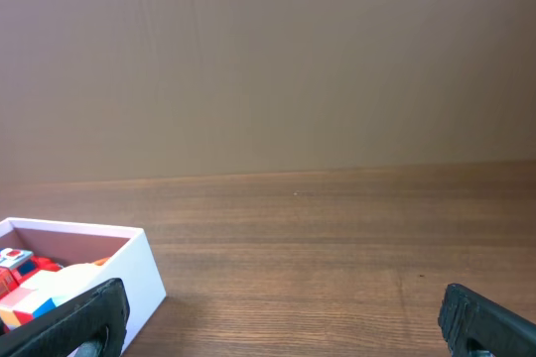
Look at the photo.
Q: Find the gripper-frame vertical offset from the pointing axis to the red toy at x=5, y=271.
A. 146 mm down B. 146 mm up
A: A
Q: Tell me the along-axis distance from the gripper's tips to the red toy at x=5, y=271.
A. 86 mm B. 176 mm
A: B
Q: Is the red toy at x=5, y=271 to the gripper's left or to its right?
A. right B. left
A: B
